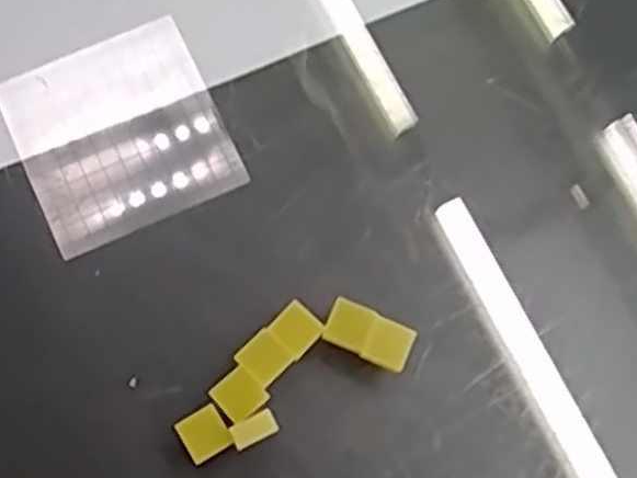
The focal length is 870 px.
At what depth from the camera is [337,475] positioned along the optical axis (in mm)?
204

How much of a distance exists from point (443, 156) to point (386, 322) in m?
0.862

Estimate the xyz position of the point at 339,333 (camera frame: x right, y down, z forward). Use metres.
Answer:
(0.005, 0.023, 0.207)

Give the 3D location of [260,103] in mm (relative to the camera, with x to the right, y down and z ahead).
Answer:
(-61, -142, 912)

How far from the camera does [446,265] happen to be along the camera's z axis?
3.000 ft

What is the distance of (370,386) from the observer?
0.689 ft

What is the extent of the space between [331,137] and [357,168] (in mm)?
43

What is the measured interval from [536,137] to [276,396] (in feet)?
2.825

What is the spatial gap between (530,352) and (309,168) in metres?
0.291

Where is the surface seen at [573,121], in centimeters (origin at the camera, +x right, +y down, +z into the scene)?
(28.0, -13.0, 99.4)

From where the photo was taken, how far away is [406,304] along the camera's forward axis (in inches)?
36.21

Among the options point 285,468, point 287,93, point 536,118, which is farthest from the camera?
point 536,118

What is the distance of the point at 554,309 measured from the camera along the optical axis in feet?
3.418

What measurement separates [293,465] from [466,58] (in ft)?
2.897

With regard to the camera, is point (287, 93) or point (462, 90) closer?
point (287, 93)

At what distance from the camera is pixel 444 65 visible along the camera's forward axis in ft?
3.397

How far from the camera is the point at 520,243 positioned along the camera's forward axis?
3.418ft

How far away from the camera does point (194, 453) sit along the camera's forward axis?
7.75 inches

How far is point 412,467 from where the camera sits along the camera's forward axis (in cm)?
20.5

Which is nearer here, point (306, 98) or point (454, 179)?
point (306, 98)

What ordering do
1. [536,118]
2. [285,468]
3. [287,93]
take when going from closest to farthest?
[285,468]
[287,93]
[536,118]

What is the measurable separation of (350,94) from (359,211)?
0.403ft

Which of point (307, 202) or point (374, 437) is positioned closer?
point (374, 437)
